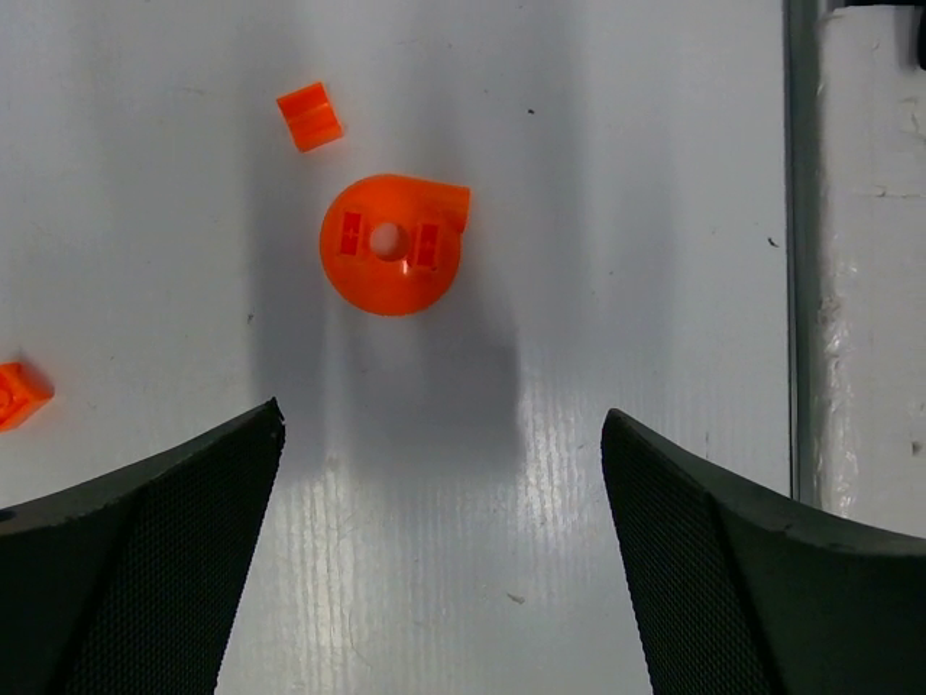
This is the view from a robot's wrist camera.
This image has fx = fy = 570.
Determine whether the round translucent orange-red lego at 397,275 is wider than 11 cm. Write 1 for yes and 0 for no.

0

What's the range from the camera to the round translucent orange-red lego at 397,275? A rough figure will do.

Depth: 19 cm.

